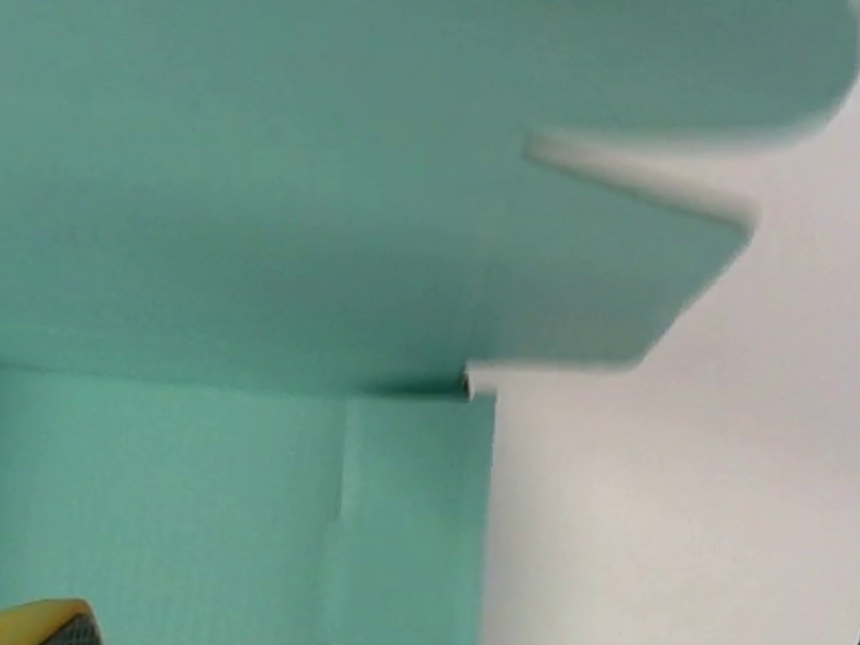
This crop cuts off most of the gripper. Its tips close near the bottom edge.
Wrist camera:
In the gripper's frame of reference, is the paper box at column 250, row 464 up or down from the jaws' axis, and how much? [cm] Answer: down by 5.7cm
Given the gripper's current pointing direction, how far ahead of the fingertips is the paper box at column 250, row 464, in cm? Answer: 11.5cm
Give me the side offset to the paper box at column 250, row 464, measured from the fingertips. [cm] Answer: left by 6.7cm
